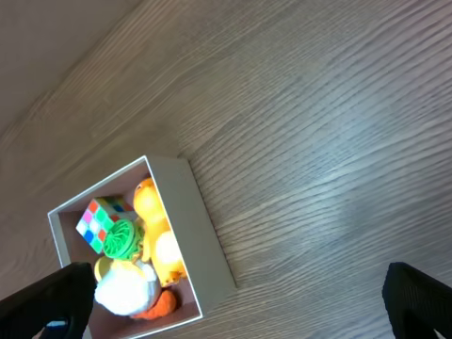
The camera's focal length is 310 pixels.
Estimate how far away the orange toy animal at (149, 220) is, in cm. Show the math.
Physical size ≈ 12.7 cm
Endpoints: (138, 187), (170, 283)
Size in the image = √((170 - 138)² + (283 - 187)²) = 101 px
Depth = focal length × physical size / size in the image = 310 × 12.7 / 101 = 39.0 cm
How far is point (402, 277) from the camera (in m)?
0.085
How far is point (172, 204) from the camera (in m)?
0.362
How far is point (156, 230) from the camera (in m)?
0.386
